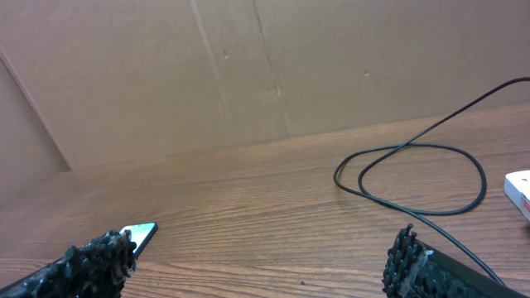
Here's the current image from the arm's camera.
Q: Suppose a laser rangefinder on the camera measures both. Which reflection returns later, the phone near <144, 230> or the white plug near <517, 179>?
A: the phone
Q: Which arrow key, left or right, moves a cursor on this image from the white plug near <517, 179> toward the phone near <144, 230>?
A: left
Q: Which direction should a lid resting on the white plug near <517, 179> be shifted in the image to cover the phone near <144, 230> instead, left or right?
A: left
